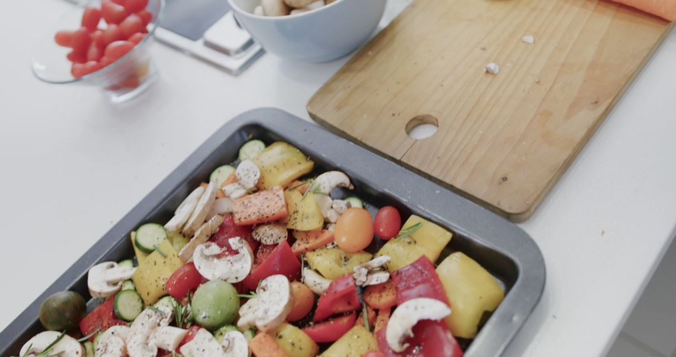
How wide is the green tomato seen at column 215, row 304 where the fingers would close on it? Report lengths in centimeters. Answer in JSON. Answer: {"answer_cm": 4}
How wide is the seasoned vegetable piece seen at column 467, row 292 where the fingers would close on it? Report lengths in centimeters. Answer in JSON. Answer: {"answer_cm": 4}
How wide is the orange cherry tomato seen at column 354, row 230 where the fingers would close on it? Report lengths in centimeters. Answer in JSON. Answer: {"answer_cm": 3}
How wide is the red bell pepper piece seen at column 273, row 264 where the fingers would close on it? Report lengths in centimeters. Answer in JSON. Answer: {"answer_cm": 3}
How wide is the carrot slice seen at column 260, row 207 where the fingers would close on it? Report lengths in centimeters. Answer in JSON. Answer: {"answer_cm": 2}
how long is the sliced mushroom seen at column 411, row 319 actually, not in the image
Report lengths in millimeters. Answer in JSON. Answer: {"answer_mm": 41}
